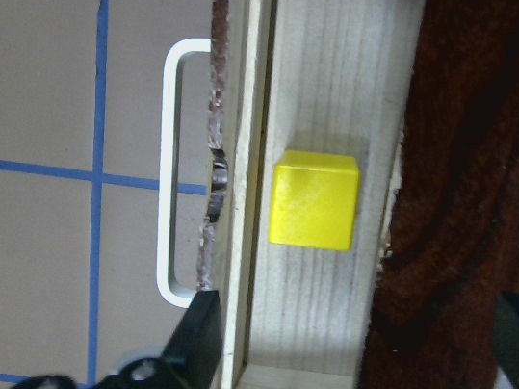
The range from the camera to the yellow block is 25.3 centimeters.
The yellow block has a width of 4.7 centimeters.
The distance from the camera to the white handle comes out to 25.4 centimeters.
